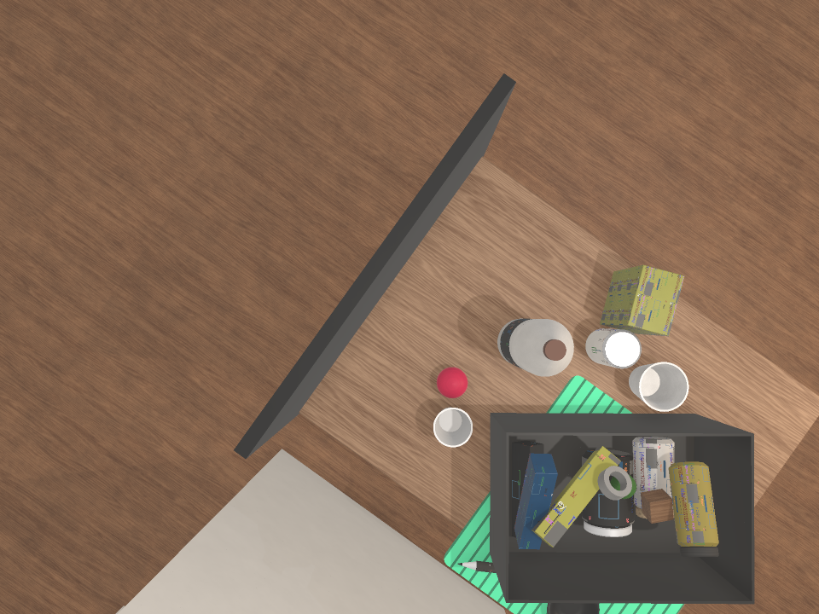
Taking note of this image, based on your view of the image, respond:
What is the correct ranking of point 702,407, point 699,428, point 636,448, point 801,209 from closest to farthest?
1. point 699,428
2. point 636,448
3. point 702,407
4. point 801,209

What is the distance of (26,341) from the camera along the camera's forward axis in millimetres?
2086

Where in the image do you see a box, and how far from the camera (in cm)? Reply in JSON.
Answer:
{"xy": [642, 300], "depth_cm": 111.9}

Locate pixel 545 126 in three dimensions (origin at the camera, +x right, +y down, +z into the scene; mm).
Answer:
(410, -544, 2089)

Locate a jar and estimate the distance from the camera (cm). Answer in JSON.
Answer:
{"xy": [694, 509], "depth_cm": 107.0}

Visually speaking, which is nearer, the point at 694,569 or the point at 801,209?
the point at 694,569

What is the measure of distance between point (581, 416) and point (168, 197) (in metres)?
1.44

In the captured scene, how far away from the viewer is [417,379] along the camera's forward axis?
128.6 cm

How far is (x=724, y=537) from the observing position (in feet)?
3.78

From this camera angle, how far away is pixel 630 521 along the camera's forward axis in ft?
3.94

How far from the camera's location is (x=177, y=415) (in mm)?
2080

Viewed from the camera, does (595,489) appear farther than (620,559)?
No

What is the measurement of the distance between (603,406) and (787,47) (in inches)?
58.36

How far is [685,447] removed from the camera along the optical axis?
127.9cm

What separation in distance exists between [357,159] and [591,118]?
71.9 centimetres

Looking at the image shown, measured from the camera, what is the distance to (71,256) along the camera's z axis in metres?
2.09

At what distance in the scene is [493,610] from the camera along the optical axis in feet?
6.53

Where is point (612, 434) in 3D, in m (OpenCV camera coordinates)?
(0.311, 0.196, 1.064)

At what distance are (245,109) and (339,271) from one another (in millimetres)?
567
